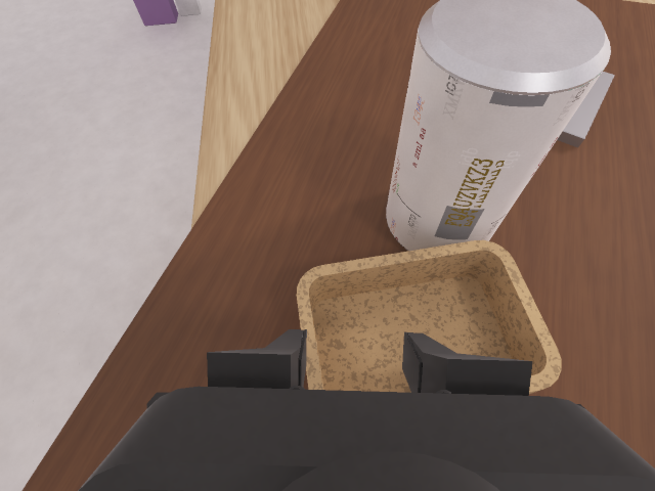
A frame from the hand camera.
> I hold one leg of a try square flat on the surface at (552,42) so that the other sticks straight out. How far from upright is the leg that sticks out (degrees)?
0°
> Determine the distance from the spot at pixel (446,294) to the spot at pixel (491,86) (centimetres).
11.5 cm
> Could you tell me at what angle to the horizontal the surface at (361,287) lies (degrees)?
89°
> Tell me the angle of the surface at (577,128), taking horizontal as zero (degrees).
0°
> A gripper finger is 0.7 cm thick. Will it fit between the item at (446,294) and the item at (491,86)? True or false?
false
